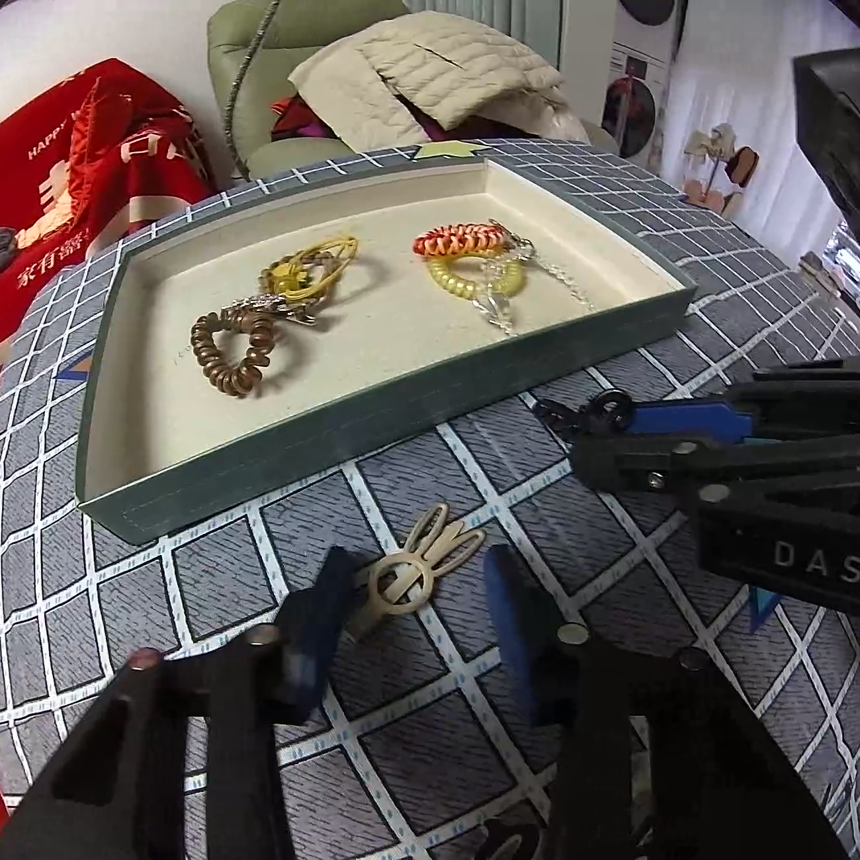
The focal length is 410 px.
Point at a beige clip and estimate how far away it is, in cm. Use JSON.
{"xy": [432, 538], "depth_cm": 13.3}
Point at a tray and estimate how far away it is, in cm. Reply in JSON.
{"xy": [399, 356], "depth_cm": 17.7}
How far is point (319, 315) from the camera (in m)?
0.194
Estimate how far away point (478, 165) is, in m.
0.272
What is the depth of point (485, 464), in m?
0.149
